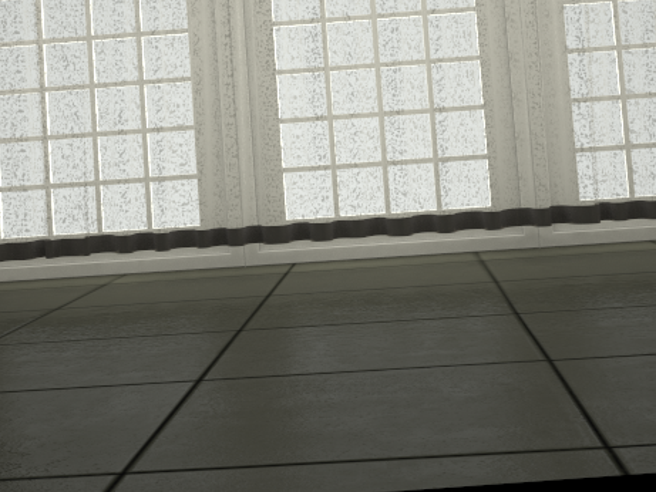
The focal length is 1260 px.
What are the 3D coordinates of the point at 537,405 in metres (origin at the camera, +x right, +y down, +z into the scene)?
(0.30, 0.23, 1.89)

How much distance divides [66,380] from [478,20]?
203 cm

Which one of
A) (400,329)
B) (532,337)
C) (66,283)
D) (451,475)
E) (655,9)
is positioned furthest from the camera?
(66,283)

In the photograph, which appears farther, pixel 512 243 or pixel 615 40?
pixel 512 243

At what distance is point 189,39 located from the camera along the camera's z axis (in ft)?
13.2

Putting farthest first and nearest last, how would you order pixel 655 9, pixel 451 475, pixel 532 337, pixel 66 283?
pixel 66 283, pixel 655 9, pixel 532 337, pixel 451 475

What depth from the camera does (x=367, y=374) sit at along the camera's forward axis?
2.23 m

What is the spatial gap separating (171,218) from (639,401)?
2421mm

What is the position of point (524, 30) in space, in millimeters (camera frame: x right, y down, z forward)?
(620, -674, 3914)

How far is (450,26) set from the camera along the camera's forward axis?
3.99m

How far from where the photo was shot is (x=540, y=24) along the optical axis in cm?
398

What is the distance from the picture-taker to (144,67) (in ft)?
13.3

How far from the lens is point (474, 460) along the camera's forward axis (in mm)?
1615

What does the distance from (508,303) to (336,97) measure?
1253 mm

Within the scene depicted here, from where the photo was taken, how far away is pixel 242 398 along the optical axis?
209cm

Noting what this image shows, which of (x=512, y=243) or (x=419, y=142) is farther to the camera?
(x=512, y=243)

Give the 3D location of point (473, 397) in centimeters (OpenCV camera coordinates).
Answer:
(22, 23, 198)

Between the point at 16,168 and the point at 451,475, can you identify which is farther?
the point at 16,168

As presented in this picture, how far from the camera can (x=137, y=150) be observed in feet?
13.4

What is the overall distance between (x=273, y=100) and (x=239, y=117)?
13 cm

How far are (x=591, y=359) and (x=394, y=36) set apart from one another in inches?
74.8

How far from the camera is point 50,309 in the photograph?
3.52m

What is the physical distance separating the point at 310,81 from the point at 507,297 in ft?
3.83
